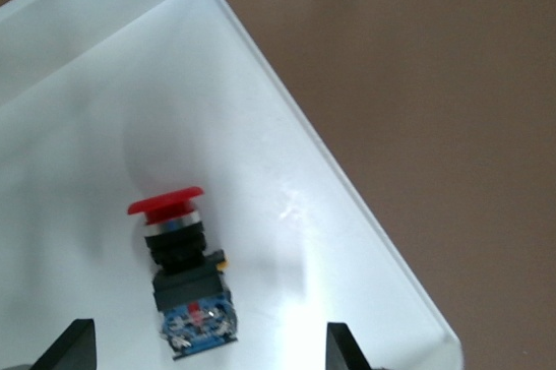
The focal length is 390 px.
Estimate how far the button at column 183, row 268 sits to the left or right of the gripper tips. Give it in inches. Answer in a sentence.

The TCP must translate sideways to align with the button at column 183, row 268, by 0.7 inches to the left.

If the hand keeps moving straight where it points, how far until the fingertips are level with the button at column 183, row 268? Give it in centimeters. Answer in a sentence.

Along the gripper's pointing direction, the button at column 183, row 268 lies ahead of the fingertips by 4.0 centimeters.

